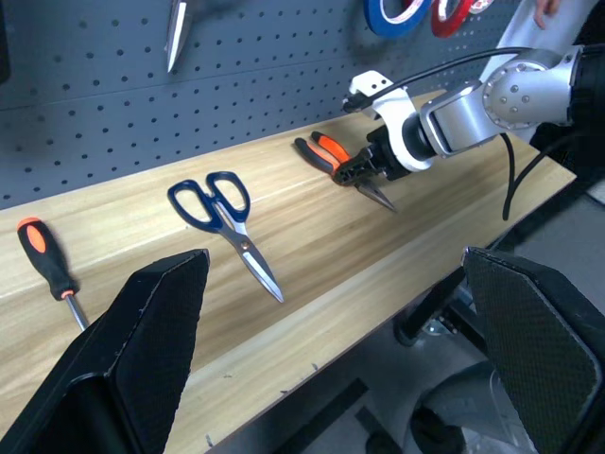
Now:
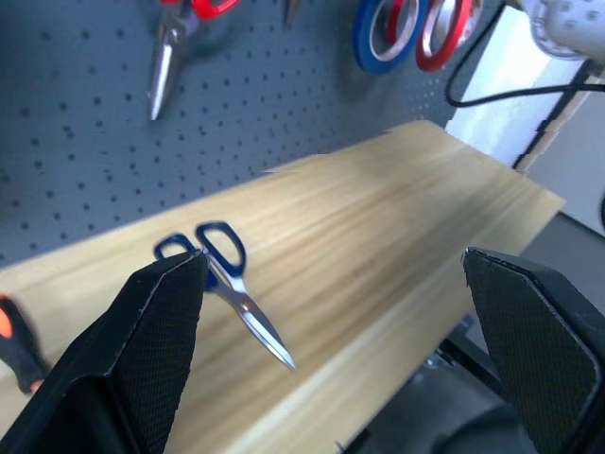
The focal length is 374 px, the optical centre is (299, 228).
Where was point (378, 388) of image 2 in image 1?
[357, 325]
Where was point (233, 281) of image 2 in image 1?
[236, 224]
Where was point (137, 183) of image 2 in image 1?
[155, 132]
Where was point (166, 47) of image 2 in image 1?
[181, 3]
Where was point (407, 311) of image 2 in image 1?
[395, 264]
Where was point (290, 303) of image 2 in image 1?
[286, 247]
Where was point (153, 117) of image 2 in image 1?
[169, 71]
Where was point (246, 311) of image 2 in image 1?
[245, 251]
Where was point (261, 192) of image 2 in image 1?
[270, 148]
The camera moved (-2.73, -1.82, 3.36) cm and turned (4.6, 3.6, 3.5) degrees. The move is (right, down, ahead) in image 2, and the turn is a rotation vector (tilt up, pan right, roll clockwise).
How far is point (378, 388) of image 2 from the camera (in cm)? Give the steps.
Same point in image 1: (357, 325)
Lens distortion: small
With the camera's turn undone = (357, 325) rotated by (-4.6, -3.6, -3.5) degrees = (341, 354)
Disparity in x = 341 - 378 = -37 px
Pixels from centre = 341 - 299 = 42 px
Depth = (focal length × move right - pixels from centre × move ahead) / disparity = (374 × (-2.73) - 42 × 3.36) / (-37) = (-1021.02 - 141.12) / (-37) = -1162.14 / (-37) = 31.4 cm
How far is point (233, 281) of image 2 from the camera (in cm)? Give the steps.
Same point in image 1: (236, 224)
Lens distortion: small
With the camera's turn undone = (236, 224) rotated by (-4.6, -3.6, -3.5) degrees = (212, 259)
Disparity in y = 259 - 281 = -22 px
Pixels from centre = 259 - 228 = 31 px
Depth = (focal length × move down - pixels from centre × move ahead) / disparity = (374 × (-1.82) - 31 × 3.36) / (-22) = (-680.68 - 104.16) / (-22) = -784.84 / (-22) = 35.7 cm
